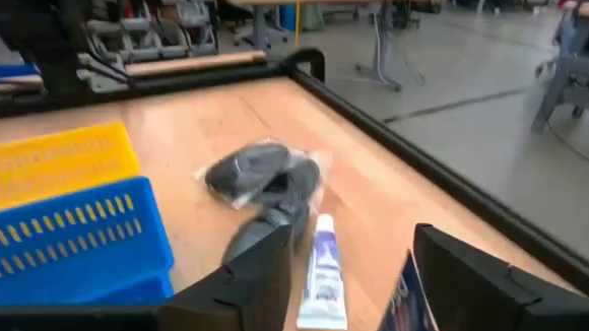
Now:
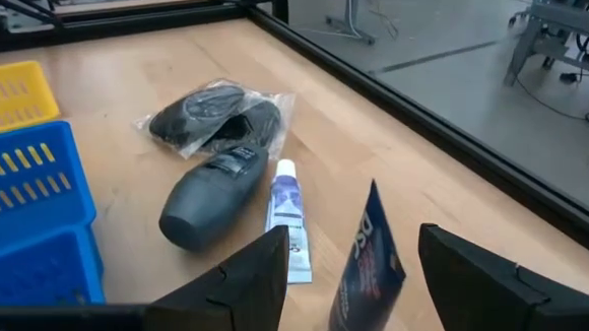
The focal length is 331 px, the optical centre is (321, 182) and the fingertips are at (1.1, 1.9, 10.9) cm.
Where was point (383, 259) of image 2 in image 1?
[417, 317]
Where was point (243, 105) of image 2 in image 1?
[287, 162]
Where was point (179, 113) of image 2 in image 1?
[231, 167]
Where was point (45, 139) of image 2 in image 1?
[128, 191]
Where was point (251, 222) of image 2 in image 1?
[295, 271]
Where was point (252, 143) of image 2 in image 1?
[294, 197]
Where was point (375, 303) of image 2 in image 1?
out of view
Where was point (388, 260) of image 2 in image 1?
[421, 318]
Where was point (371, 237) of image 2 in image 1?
[407, 298]
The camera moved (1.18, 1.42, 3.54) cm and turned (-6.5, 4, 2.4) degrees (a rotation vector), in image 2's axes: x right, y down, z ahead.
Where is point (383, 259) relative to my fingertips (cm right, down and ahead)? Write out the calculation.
Match in image 1: (417, 317)
Lens distortion: small
Corrected for the turn = (417, 317) rotated by (6.5, -4, -2.4) degrees = (394, 270)
Disparity in x = 394 - 383 = 11 px
Pixels from centre = 394 - 321 = 73 px
Depth = (focal length * move right - pixels from centre * move ahead) / disparity = (331 * 1.18 - 73 * 3.54) / 11 = (390.58 - 258.42) / 11 = 132.16 / 11 = 12.0 cm
Right of the camera = (x - centre x) * depth / focal length = (383 - 321) * 12.0 / 331 = 2.2 cm
Down from the camera = (y - centre y) * depth / focal length = (259 - 182) * 12.0 / 331 = 2.8 cm
From the fingertips = (right, down, depth) - fingertips = (2.2, 2.8, 12.0) - (1.1, 1.9, 10.9) = (1.1, 0.9, 1.1) cm
If I closed now, would that point be between the fingertips? maybe
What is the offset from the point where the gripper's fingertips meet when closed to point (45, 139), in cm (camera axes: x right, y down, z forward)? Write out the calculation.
Match in image 1: (128, 191)
Lens distortion: small
Corrected for the turn = (128, 191) rotated by (6.5, -4, -2.4) degrees = (95, 162)
Disparity in x = 95 - 45 = 50 px
Pixels from centre = 95 - 321 = -226 px
Depth = (focal length * move right - pixels from centre * move ahead) / disparity = (331 * 1.18 - (-226) * 3.54) / 50 = (390.58 - (-800.04)) / 50 = 1190.62 / 50 = 23.8 cm
Right of the camera ~ -20.1 cm
Down from the camera ~ -3.1 cm
From the fingertips = (right, down, depth) - fingertips = (-20.1, -3.1, 23.8) - (1.1, 1.9, 10.9) = (-21.2, -5.0, 12.9) cm
If I closed now, would that point be between the fingertips? no
